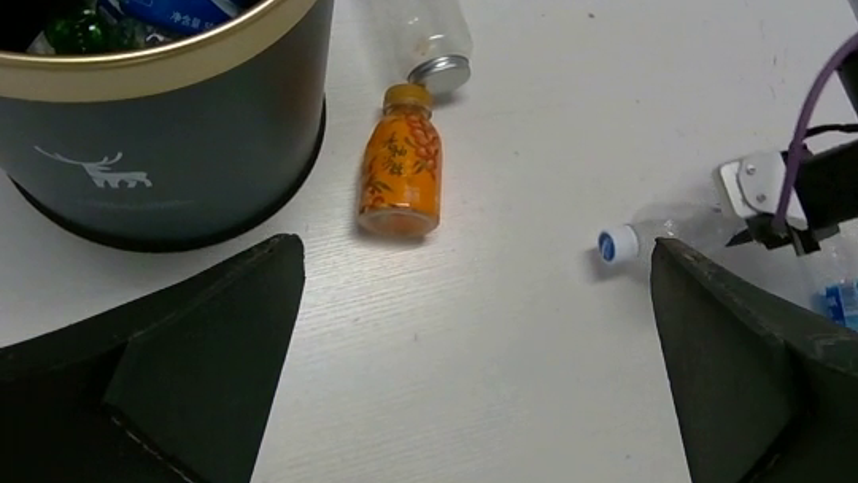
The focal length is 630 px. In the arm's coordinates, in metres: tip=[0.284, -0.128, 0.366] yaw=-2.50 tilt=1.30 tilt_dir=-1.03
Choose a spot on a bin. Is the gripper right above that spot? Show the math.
Bin: pixel (156, 150)
Spot straight below the gripper: (327, 378)
Error right in the picture ≈ -0.107 m
Error up in the picture ≈ 0.085 m
Picture right, in the arm's axes = (cos(yaw), sin(yaw)) = (cos(-2.50), sin(-2.50)) = (-0.801, -0.598)
Picture up, in the arm's axes = (-sin(yaw), cos(yaw)) = (0.598, -0.801)
Move = error right × picture right + error up × picture up = -0.107 × (-0.801, -0.598) + 0.085 × (0.598, -0.801) = (0.137, -0.004) m
Target = tip + move = (0.284, -0.128) + (0.137, -0.004) = (0.421, -0.132) m
Distance to move = √(0.137² + (-0.004)²) = 0.137 m
Lined up (within 0.02 m)? 0.137 ≥ 0.02, so no
